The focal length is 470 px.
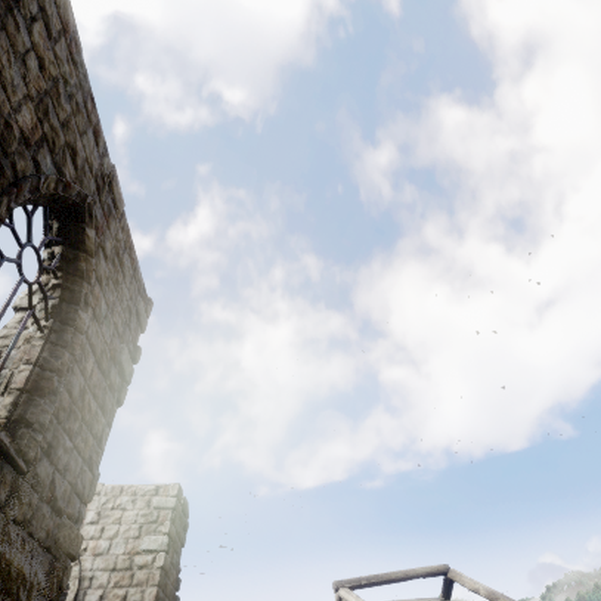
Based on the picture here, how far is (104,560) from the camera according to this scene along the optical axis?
12.4 meters

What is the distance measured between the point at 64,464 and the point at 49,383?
3.72 ft

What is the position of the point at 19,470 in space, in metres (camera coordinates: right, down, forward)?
(-2.80, 1.77, 4.93)

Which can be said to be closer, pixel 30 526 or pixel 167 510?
pixel 30 526

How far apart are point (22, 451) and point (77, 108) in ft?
13.6

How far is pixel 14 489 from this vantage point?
16.1 feet

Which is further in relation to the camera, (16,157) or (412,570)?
(412,570)

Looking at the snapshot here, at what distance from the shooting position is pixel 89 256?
265 inches

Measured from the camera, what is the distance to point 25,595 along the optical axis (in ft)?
16.5

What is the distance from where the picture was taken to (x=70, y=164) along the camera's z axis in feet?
20.8

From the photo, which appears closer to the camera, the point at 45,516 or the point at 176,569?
the point at 45,516

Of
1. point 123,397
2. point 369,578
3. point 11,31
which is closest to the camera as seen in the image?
point 11,31

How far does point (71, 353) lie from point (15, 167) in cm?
217

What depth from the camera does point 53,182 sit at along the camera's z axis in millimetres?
5799

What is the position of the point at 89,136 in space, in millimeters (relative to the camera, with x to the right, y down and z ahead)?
(-2678, -2036, 6906)

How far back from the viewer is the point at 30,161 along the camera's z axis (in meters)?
5.43

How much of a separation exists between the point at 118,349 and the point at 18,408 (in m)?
2.65

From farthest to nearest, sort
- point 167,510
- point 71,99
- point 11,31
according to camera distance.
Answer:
point 167,510
point 71,99
point 11,31

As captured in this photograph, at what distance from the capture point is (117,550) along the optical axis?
41.4ft

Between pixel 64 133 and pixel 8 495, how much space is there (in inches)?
160

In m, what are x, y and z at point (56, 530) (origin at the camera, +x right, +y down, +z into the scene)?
(-2.92, 2.85, 5.76)

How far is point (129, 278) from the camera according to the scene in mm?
8438

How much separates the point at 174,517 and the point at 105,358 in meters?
8.17
